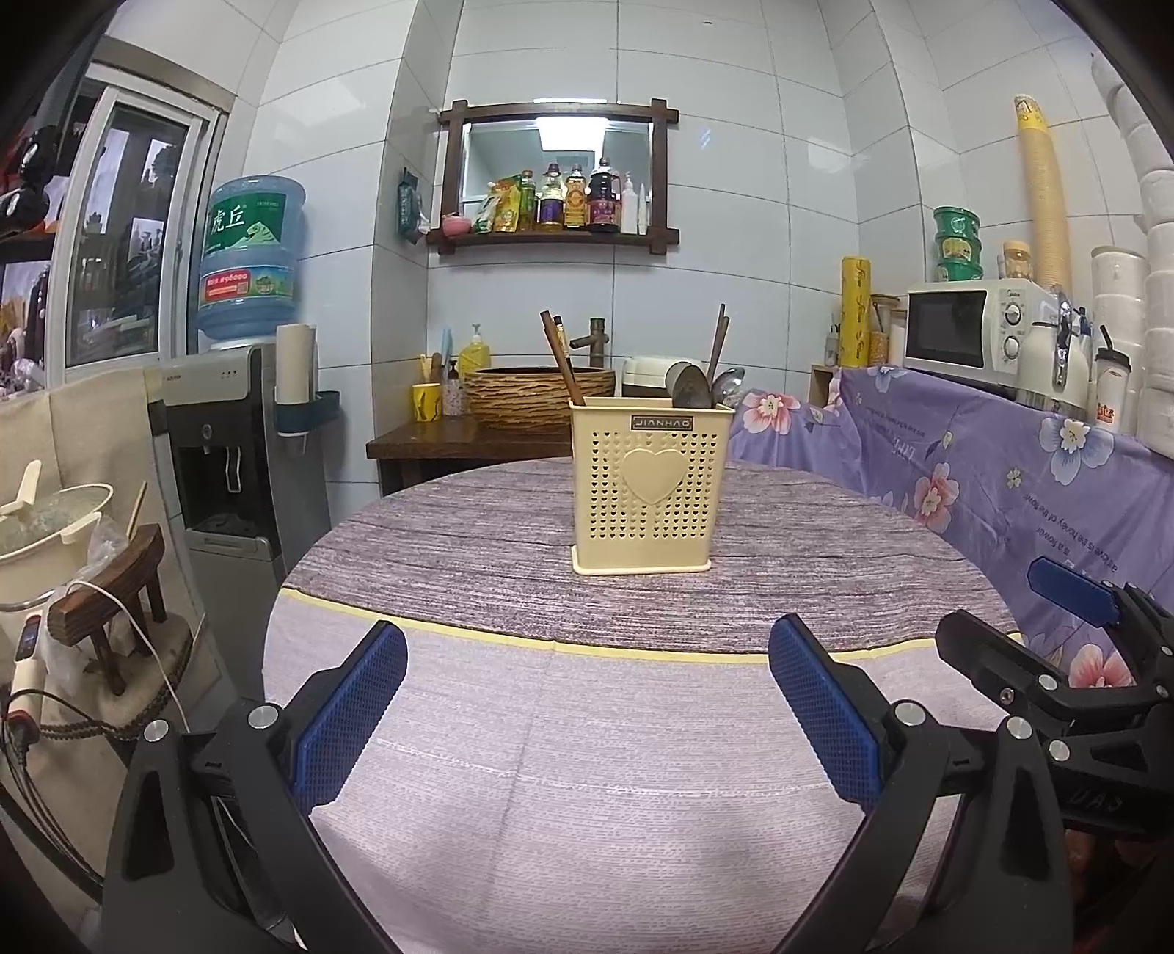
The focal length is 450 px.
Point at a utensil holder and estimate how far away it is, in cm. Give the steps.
Position in the image: (646, 492)
Edge pixels: (574, 486), (720, 486)
Size in pixels = 720 - 574 = 146 px
Physical size ≈ 12.9 cm
Distance = focal length · physical size / size in pixels = 450 · 12.9 / 146 = 39.8 cm
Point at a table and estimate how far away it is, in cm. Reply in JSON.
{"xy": [587, 770], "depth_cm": 20.3}
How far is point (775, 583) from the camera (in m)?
0.391
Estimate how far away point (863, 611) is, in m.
0.333
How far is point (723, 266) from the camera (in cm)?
126.3
